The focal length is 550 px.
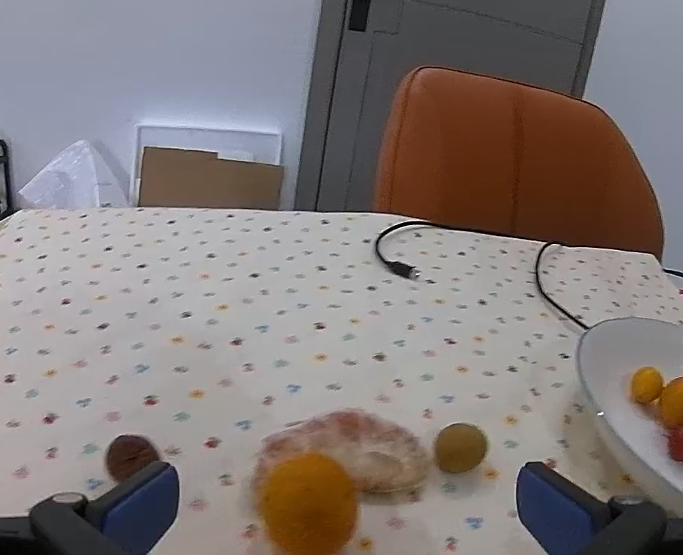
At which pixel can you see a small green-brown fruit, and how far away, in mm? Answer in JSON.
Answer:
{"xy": [459, 447], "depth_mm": 248}

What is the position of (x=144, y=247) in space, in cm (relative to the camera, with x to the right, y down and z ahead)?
(-16.0, -2.7, 42.3)

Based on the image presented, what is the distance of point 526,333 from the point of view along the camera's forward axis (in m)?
0.384

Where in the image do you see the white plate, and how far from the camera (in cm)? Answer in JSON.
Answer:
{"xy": [612, 362], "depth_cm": 32.5}

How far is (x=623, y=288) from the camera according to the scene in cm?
49.2

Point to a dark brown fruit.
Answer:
(130, 455)

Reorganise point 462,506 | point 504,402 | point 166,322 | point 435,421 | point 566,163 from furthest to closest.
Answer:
point 566,163, point 166,322, point 504,402, point 435,421, point 462,506

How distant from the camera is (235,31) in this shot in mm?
1478

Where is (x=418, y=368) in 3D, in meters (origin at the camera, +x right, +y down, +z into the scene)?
(0.047, 0.055, 0.327)

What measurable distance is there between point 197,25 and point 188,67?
0.132 meters

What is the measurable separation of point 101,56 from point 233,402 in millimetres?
1549

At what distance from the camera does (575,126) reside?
695 mm

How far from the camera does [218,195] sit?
5.317 feet

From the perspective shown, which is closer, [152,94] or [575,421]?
[575,421]

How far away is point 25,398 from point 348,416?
0.570ft

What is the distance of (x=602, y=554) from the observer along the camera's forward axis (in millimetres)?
70

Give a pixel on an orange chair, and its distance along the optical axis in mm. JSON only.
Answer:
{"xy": [514, 157], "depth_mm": 686}

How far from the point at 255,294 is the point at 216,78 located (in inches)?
52.95

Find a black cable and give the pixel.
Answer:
(538, 272)

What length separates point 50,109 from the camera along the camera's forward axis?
1502mm

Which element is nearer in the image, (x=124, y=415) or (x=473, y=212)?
(x=124, y=415)

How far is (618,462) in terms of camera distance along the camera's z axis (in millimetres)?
267
